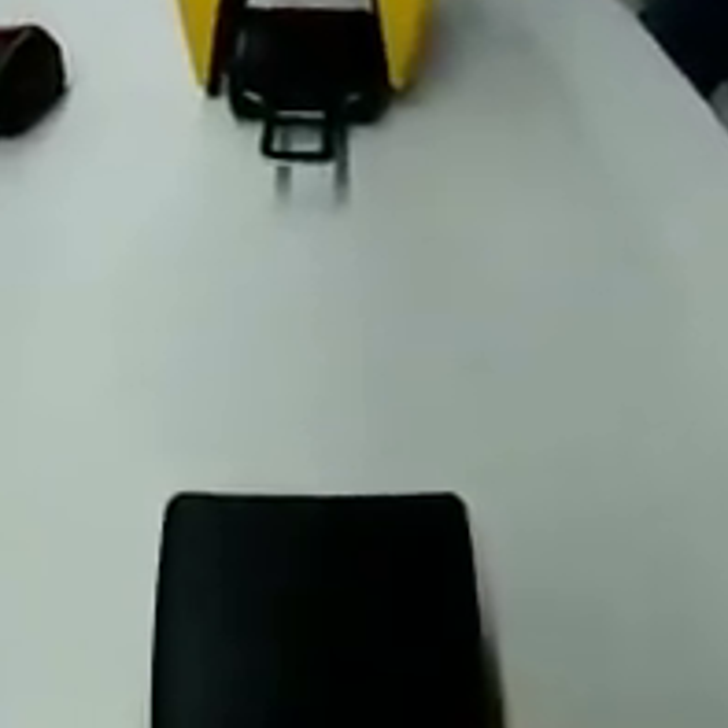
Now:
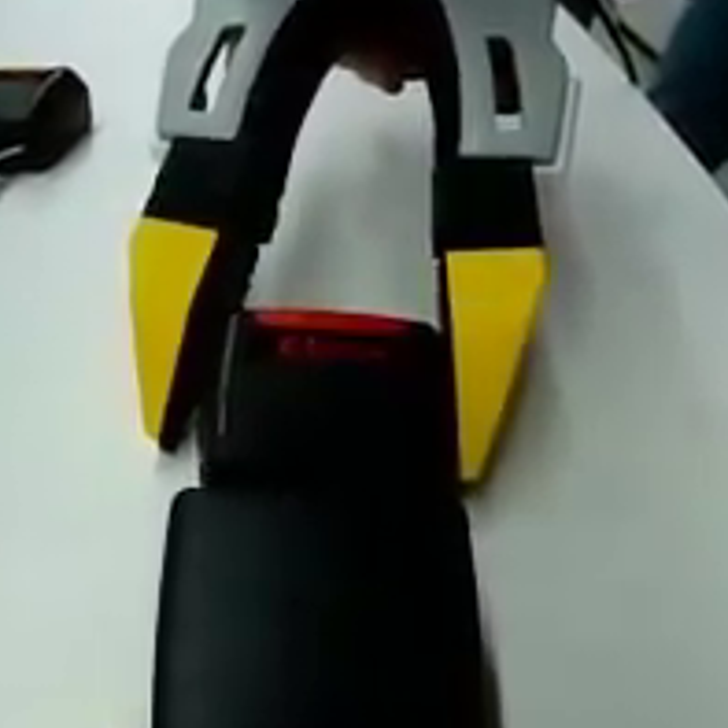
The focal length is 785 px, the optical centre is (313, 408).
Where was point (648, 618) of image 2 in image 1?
[653, 608]
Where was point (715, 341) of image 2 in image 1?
[721, 300]
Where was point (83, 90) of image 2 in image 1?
[53, 48]
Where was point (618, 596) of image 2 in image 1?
[623, 585]
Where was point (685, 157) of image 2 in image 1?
[687, 95]
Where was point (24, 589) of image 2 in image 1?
[13, 599]
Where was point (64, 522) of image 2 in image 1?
[51, 525]
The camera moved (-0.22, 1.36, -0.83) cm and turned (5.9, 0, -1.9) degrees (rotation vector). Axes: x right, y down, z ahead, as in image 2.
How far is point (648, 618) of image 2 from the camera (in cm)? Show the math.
Match in image 1: (653, 608)
Lens distortion: too large to triangulate
Depth by eye ≈ 14.6 cm
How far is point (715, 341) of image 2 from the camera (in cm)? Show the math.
Match in image 1: (721, 300)
Lens distortion: too large to triangulate
Depth by eye ≈ 20.8 cm
